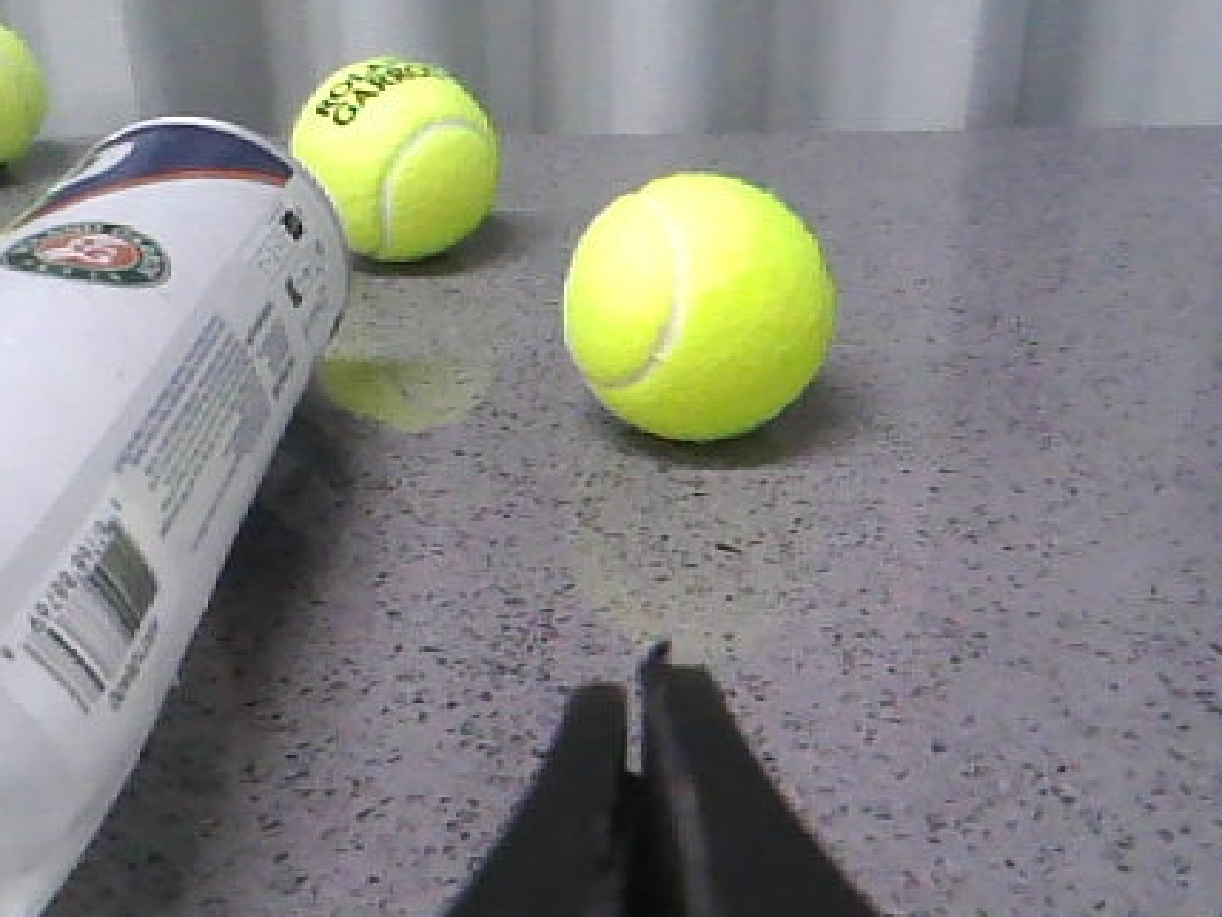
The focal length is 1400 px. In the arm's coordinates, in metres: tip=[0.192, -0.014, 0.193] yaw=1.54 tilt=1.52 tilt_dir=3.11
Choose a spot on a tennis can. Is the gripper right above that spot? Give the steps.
Tennis can: pixel (15, 531)
Going straight down, the gripper lands: below the image
Gap right in the image ≈ -0.087 m
Gap up in the image ≈ 0.078 m
Image right, in the arm's axes = (cos(yaw), sin(yaw)) = (cos(1.54), sin(1.54)) = (0.031, 1.000)
Image up, in the arm's axes = (-sin(yaw), cos(yaw)) = (-1.000, 0.031)
Move = gap right * image right + gap up * image up = -0.087 * (0.031, 1.000) + 0.078 * (-1.000, 0.031) = (-0.081, -0.085) m
Goal = tip + move = (0.192, -0.014) + (-0.081, -0.085) = (0.111, -0.099) m
Length of the move = sqrt((-0.081)^2 + (-0.085)^2) = 0.117 m
Lined up (within 0.02 m)? 0.117 >= 0.02, so no
